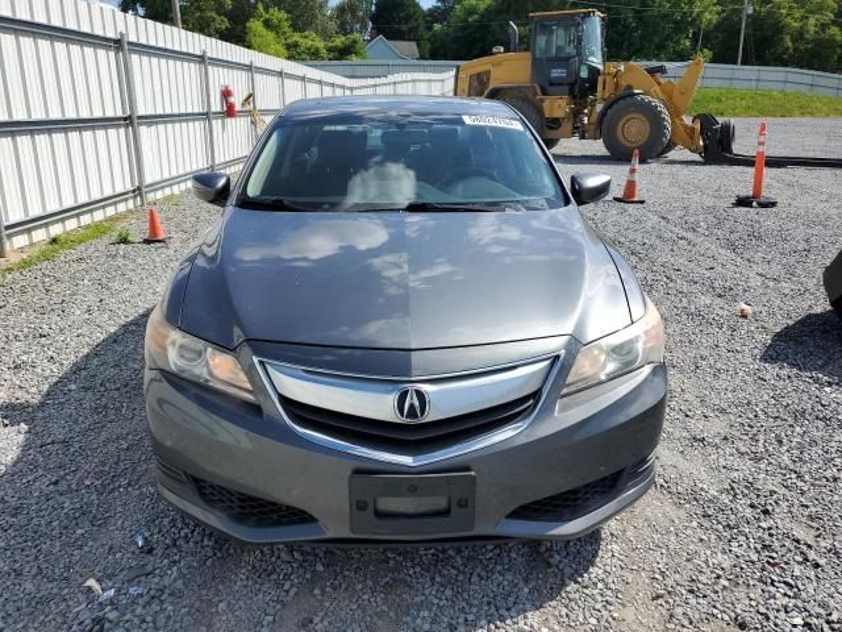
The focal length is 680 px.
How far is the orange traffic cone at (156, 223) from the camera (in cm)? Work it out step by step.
Edge pixels: (153, 207), (149, 243)
Real size ≈ 39.7 cm
Size in pixels = √((153 - 149)² + (243 - 207)²) = 36 px
Depth = focal length × real size / size in pixels = 680 × 39.7 / 36 = 749.9 cm
